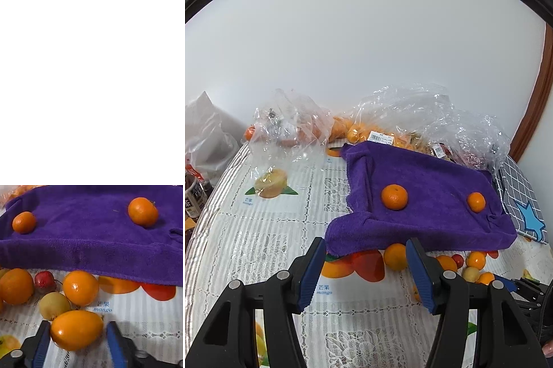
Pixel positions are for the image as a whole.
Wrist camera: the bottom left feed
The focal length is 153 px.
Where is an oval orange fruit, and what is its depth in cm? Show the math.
Pixel: (77, 330)
Opposite edges: (71, 310), (82, 349)
Span in pixels = √((82 − 71)² + (349 − 310)²) = 41 px
Actual span ≈ 3.0 cm
Distance from the camera = focal length × actual span ÷ span in pixels = 153 × 3.0 ÷ 41 = 11.2 cm
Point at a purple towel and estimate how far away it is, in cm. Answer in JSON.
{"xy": [100, 236], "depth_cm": 19.3}
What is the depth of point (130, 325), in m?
0.125
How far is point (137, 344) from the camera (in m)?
0.113
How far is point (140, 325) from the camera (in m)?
0.122
